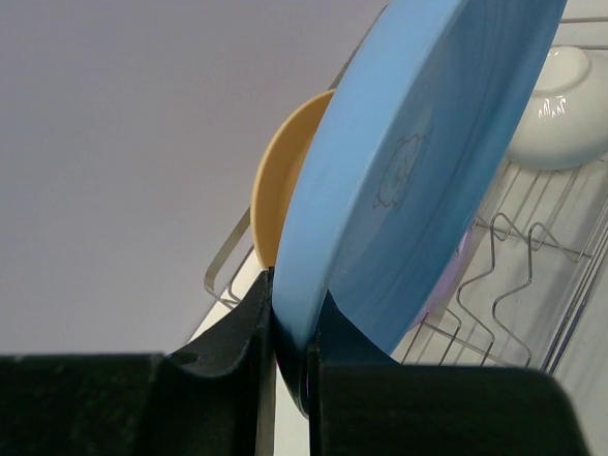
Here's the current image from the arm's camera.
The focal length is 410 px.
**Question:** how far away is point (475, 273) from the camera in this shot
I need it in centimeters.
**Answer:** It's roughly 37.9 centimeters from the lens.

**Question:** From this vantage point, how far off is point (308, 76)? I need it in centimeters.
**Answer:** Somewhere near 52.6 centimeters.

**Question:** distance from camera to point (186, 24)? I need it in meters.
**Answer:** It's roughly 0.405 meters from the lens.

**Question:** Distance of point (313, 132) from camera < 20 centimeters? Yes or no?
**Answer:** No.

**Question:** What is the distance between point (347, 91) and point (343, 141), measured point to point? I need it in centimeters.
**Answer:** Just about 1.1 centimeters.

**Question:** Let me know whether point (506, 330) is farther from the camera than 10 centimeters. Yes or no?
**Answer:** Yes.

